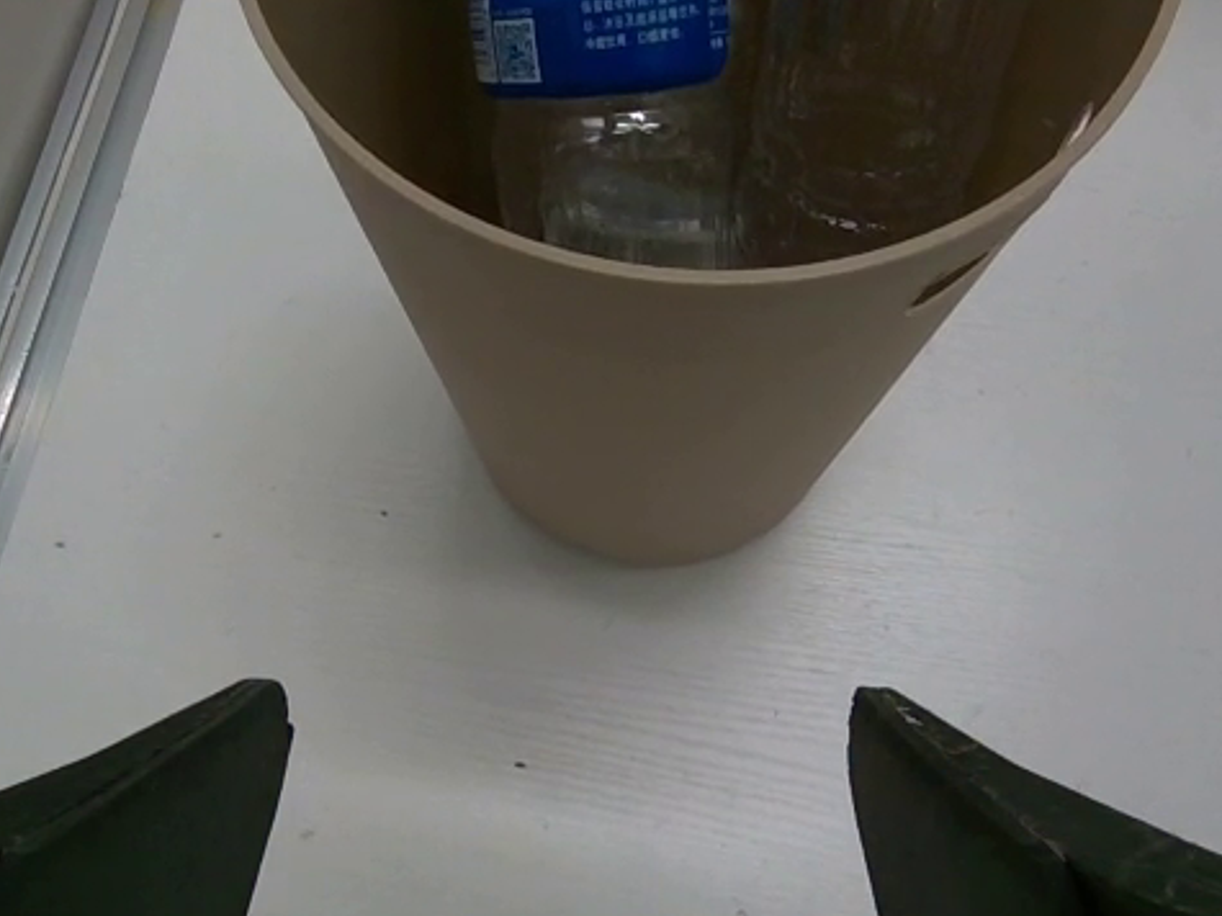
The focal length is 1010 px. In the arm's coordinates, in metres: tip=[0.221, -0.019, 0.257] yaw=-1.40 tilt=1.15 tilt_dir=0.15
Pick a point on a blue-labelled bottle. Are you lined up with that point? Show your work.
Blue-labelled bottle: pixel (598, 57)
Where the gripper would land, going straight down: (571, 805)
Gap right in the image ≈ 0.007 m
Gap up in the image ≈ 0.150 m
Image right, in the arm's axes = (cos(yaw), sin(yaw)) = (cos(-1.40), sin(-1.40)) = (0.170, -0.985)
Image up, in the arm's axes = (-sin(yaw), cos(yaw)) = (0.985, 0.170)
Move = gap right · image right + gap up · image up = 0.007 · (0.170, -0.985) + 0.150 · (0.985, 0.170) = (0.149, 0.019) m
Goal = tip + move = (0.221, -0.019) + (0.149, 0.019) = (0.370, 0.000) m
Distance to move = √(0.149² + 0.019²) = 0.150 m
Lined up (within 0.02 m)? 0.150 ≥ 0.02, so no
